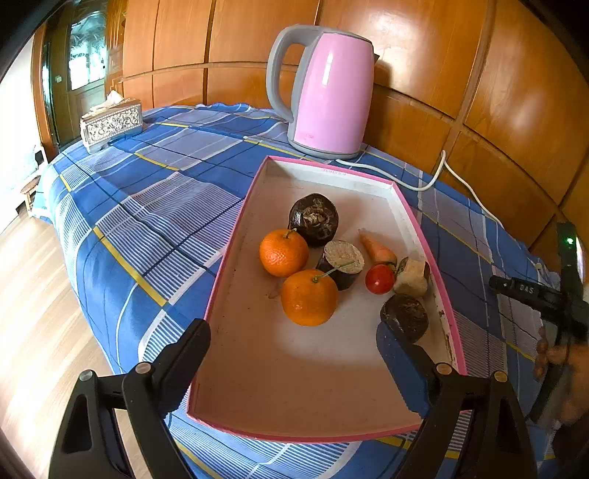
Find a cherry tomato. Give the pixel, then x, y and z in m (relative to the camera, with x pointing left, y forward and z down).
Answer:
[380,279], at (-0.074, 0.179, 0.019)

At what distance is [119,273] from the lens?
0.549ft

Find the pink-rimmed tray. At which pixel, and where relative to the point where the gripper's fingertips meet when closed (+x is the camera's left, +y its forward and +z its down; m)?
(236, 236), offset (0.047, 0.055, -0.052)

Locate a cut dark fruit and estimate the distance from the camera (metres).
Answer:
(342, 258), 0.178 metres

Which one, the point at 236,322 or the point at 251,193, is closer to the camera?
the point at 236,322

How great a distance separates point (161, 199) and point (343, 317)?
24.8 cm

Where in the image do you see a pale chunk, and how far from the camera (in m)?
(411, 278), 0.177 m

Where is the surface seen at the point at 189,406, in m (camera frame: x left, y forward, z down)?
(0.053, 0.089, 0.077)

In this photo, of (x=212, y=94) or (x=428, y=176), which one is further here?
(x=212, y=94)

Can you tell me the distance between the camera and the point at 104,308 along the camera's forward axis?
16.0 cm

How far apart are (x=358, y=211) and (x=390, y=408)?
0.222 metres

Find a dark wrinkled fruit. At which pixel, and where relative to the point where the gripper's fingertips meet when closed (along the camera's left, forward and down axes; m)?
(314,219), offset (-0.019, 0.065, -0.067)

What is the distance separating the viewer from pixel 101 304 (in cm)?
16.2

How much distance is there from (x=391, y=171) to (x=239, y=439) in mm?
468

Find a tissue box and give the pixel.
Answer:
(110,123)

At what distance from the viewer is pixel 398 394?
0.435ft

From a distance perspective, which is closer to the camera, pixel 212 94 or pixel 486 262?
pixel 486 262

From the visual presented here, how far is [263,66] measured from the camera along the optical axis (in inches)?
18.52

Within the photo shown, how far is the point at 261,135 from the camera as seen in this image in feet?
1.394

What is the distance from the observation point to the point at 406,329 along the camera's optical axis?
0.481 ft

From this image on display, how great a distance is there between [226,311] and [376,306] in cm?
12.4

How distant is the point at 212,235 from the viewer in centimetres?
21.4

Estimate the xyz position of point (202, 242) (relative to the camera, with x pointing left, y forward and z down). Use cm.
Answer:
(8.5, 20.4, -1.4)
